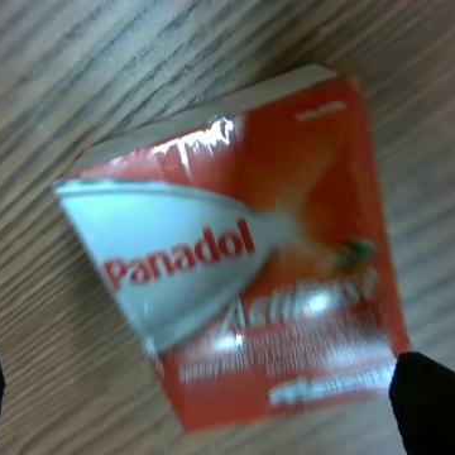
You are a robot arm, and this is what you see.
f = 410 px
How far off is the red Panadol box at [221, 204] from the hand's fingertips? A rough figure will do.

40 mm

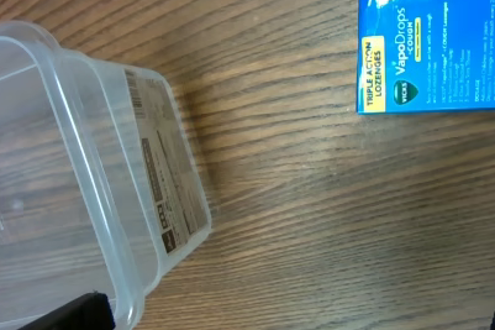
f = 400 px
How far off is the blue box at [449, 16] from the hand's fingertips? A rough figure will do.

145 mm

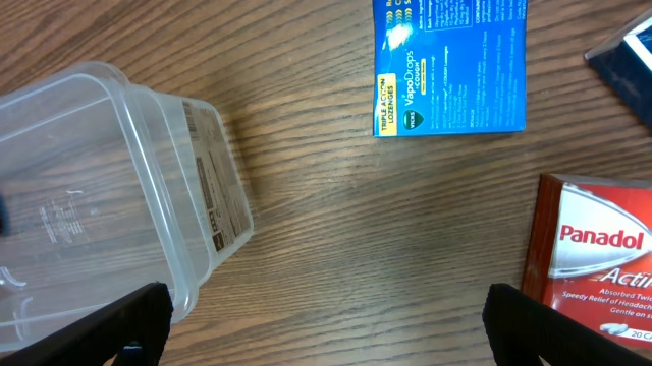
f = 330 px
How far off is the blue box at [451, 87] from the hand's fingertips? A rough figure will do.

137 mm

